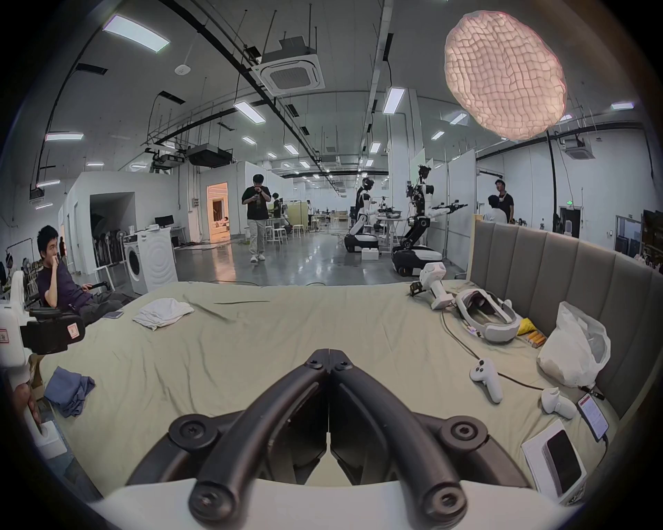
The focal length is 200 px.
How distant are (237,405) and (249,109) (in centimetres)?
489.6

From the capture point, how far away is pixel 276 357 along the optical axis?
0.477 meters

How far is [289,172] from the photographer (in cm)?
666.8

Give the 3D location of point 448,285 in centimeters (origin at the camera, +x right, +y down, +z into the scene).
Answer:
(61.0, 10.4, 91.1)

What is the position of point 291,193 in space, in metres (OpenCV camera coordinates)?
(-1.434, -2.578, 6.628)

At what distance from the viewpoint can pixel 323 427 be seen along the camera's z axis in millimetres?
81

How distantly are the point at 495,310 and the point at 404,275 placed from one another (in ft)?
6.724

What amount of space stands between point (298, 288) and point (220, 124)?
6936 millimetres

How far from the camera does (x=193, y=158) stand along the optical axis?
15.800 feet

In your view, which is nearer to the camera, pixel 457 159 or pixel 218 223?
pixel 457 159

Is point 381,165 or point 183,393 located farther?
point 381,165

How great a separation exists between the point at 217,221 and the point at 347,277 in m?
6.297

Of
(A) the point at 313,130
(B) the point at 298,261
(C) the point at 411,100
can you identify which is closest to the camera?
(B) the point at 298,261

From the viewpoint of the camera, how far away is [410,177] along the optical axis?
5.084 meters

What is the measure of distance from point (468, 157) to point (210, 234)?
764.9 cm

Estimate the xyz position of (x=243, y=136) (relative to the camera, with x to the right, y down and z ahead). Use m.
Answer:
(-3.122, -4.560, 5.532)

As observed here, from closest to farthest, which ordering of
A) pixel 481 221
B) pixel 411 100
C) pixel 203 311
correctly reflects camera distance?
pixel 203 311 < pixel 481 221 < pixel 411 100

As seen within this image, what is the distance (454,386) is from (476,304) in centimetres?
43.3

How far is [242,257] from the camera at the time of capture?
3982 millimetres

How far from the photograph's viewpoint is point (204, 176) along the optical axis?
5.907m

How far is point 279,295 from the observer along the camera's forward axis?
0.893 m

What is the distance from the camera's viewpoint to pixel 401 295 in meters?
0.856

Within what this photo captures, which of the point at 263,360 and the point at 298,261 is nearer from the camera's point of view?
the point at 263,360
